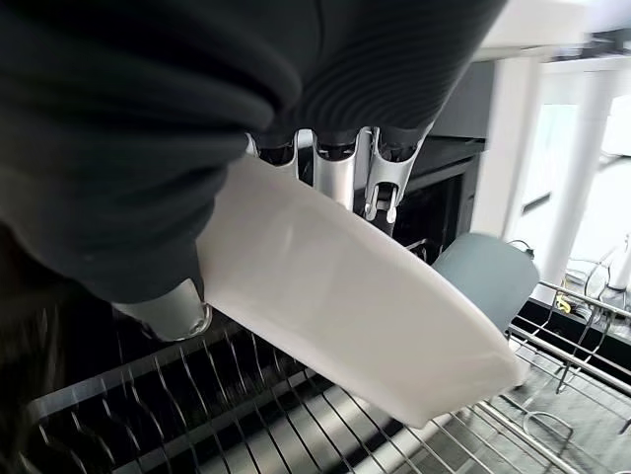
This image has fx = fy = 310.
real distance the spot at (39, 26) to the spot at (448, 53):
6.9 cm
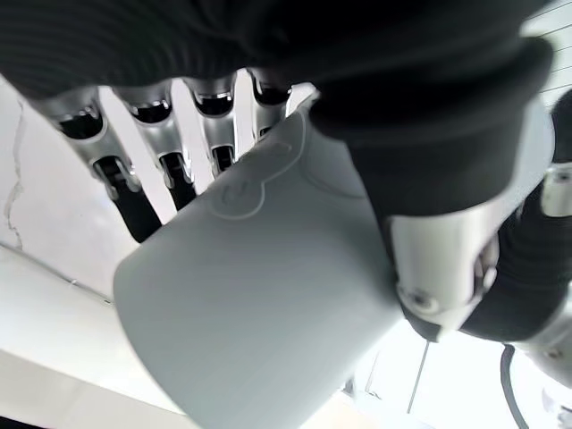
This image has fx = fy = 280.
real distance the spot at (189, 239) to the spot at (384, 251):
6.9 cm
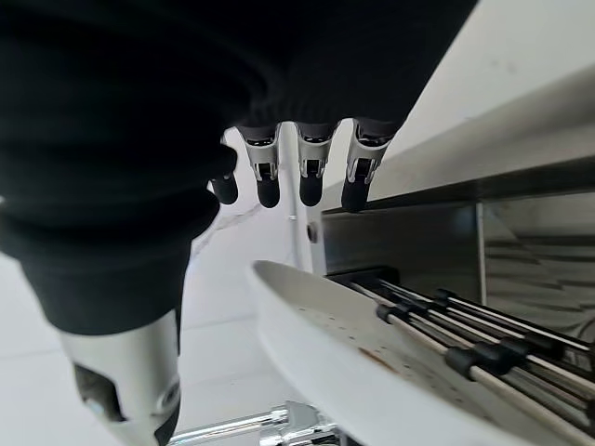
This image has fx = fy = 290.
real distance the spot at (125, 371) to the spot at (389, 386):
9.0 cm
